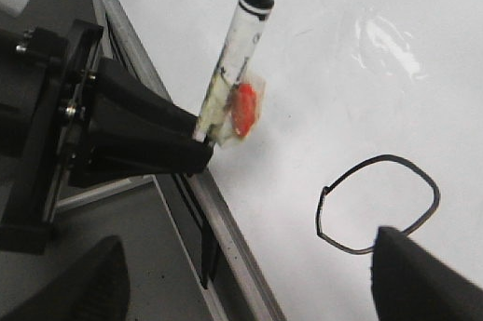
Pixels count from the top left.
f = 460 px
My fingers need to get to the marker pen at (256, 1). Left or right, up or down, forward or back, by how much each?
right 0.1 inches, then up 2.3 inches, then forward 3.9 inches
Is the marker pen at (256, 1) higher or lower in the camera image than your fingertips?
higher
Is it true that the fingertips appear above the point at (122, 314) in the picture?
yes
